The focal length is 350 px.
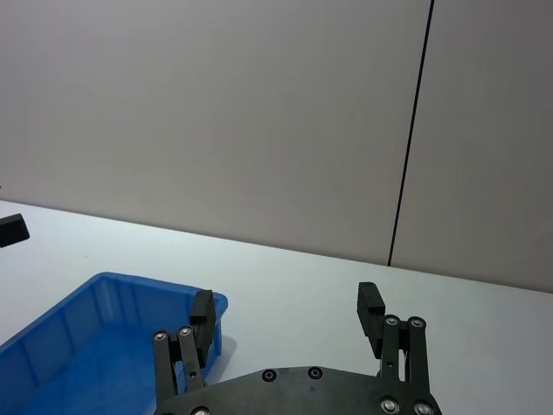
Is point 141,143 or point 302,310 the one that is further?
point 141,143

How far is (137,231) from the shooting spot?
683 millimetres

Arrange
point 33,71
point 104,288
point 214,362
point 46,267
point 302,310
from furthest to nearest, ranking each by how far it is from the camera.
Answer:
point 33,71
point 46,267
point 302,310
point 104,288
point 214,362

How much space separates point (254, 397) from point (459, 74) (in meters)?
0.488

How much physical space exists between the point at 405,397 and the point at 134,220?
714 mm

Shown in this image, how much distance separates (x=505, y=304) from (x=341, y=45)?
1.443 ft

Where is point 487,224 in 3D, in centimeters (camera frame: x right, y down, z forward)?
(31.4, 2.6, 51.0)

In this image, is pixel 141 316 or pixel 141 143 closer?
pixel 141 316

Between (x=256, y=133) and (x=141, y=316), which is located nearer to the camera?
(x=141, y=316)

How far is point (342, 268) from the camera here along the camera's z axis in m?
0.571

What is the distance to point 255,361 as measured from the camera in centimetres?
39.5

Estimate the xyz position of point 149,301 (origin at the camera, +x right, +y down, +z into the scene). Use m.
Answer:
(-0.155, 0.115, 0.418)

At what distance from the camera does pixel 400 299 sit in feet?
1.636

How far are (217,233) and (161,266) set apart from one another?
0.134 meters

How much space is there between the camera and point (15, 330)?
17.14 inches

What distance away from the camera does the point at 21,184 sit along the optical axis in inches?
31.17

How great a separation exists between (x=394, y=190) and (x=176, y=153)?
1.269 feet

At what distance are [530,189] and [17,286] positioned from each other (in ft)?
2.504

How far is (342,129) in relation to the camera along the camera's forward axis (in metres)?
0.527

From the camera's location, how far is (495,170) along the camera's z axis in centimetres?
47.9

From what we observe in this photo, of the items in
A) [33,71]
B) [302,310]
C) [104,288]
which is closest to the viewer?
[104,288]

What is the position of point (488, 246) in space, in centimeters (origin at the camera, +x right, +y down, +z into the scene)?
(32.4, 6.0, 52.1)

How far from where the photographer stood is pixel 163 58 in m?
0.573
